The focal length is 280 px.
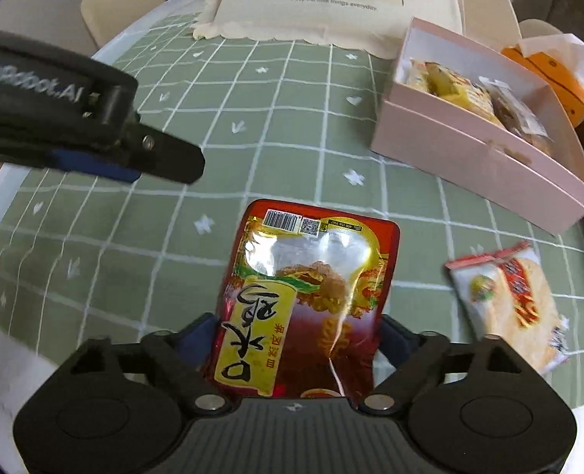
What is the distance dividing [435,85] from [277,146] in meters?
0.162

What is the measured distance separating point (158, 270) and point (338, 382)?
126 mm

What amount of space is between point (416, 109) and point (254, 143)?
4.90 inches

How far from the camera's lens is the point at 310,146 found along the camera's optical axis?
21.4 centimetres

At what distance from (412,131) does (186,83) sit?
9.41 inches

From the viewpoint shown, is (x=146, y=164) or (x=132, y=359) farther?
(x=146, y=164)

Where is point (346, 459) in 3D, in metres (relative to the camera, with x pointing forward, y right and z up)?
(0.038, 0.010, -0.039)

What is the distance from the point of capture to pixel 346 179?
0.653 ft

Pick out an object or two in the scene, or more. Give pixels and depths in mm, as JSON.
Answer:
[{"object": "counter", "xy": [291, 117], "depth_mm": 231}]

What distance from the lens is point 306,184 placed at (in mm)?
197

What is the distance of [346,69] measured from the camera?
0.273 meters

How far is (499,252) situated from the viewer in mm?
170

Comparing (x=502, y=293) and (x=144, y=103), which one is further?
(x=144, y=103)

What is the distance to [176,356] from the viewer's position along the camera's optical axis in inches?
2.73

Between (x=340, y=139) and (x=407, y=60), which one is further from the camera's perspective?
(x=407, y=60)

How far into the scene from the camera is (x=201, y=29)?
33.2 centimetres

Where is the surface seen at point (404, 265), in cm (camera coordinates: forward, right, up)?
(16.9, 7.0, -1.8)

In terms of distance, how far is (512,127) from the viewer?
19.6 cm
